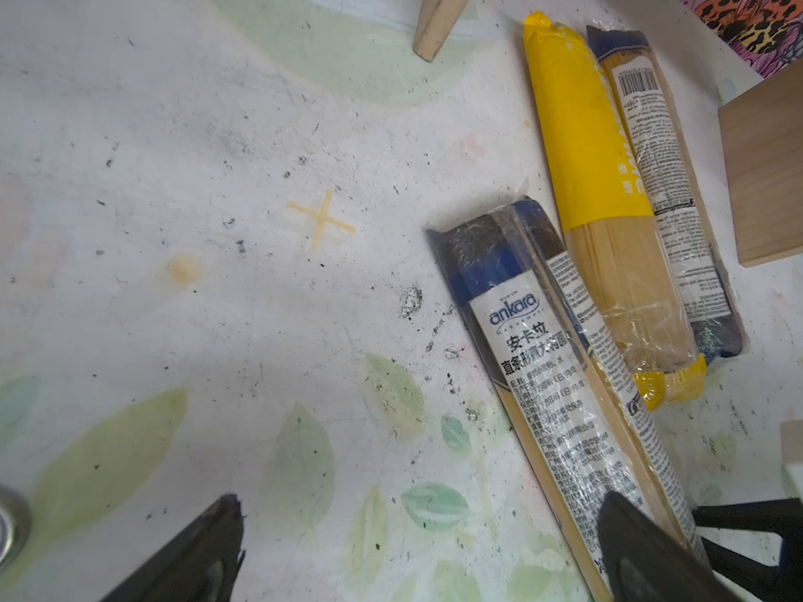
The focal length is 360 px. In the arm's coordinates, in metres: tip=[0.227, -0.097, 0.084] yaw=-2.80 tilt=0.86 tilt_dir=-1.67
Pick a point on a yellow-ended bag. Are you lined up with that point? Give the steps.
Yellow-ended bag: pixel (601, 167)
Where the gripper would land if it went straight down: (343, 482)
Error right in the picture ~ 0.162 m
Error up in the picture ~ 0.180 m
Picture right, in the arm's axes = (cos(yaw), sin(yaw)) = (cos(-2.80), sin(-2.80)) = (-0.942, -0.335)
Picture up, in the arm's axes = (-sin(yaw), cos(yaw)) = (0.335, -0.942)
Move = error right * picture right + error up * picture up = 0.162 * (-0.942, -0.335) + 0.180 * (0.335, -0.942) = (-0.092, -0.224) m
Goal = tip + move = (0.227, -0.097) + (-0.092, -0.224) = (0.135, -0.321) m
Length of the move = sqrt((-0.092)**2 + (-0.224)**2) = 0.242 m
Lined up (within 0.02 m)? 0.242 >= 0.02, so no
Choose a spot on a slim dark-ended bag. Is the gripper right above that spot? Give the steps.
Slim dark-ended bag: pixel (673, 195)
Where the gripper would land if it went straight down: (343, 482)
Error right in the picture ~ 0.248 m
Error up in the picture ~ 0.185 m
Picture right, in the arm's axes = (cos(yaw), sin(yaw)) = (cos(-2.80), sin(-2.80)) = (-0.942, -0.335)
Picture up, in the arm's axes = (-sin(yaw), cos(yaw)) = (0.335, -0.942)
Move = error right * picture right + error up * picture up = 0.248 * (-0.942, -0.335) + 0.185 * (0.335, -0.942) = (-0.172, -0.257) m
Goal = tip + move = (0.227, -0.097) + (-0.172, -0.257) = (0.055, -0.354) m
Length of the move = sqrt((-0.172)**2 + (-0.257)**2) = 0.309 m
Lined up (within 0.02 m)? 0.309 >= 0.02, so no
